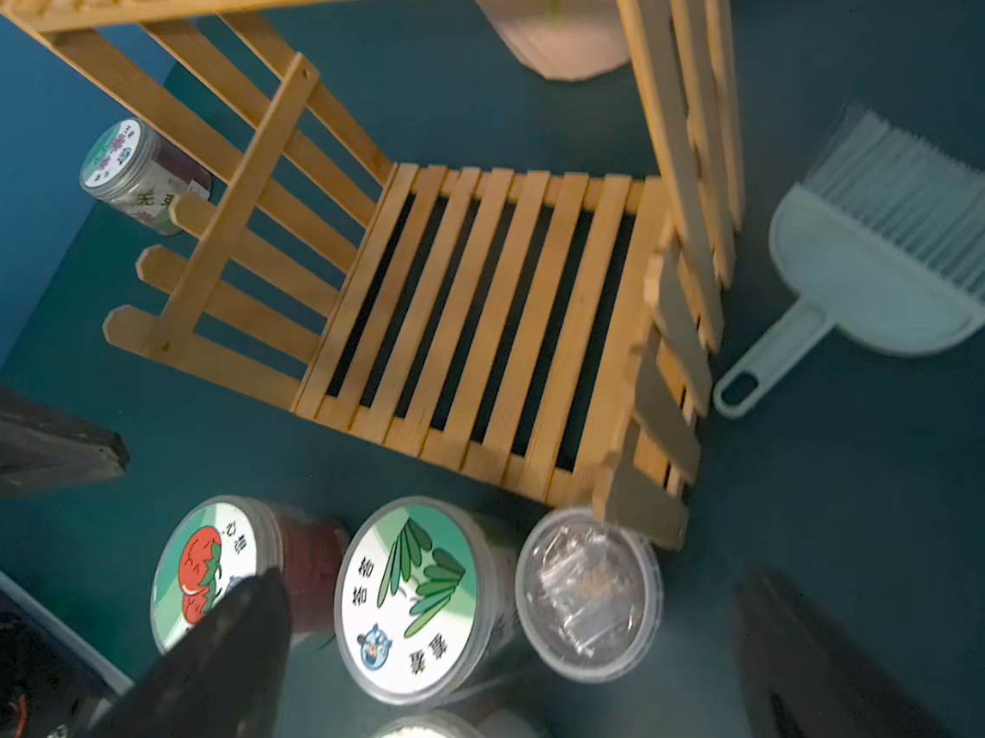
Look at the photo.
Do we move right or left to line up with the container at (236, 537)? -> Left for the container at (236, 537).
Relative to the gripper, how far over to the left or right is the lid at (586, 573)? Give it in mm. -> From here, 41 millimeters right.
What is the remaining forward travel for the fingers to reach the lid at (586, 573)? Give it in mm. -> That'd be 130 millimeters.
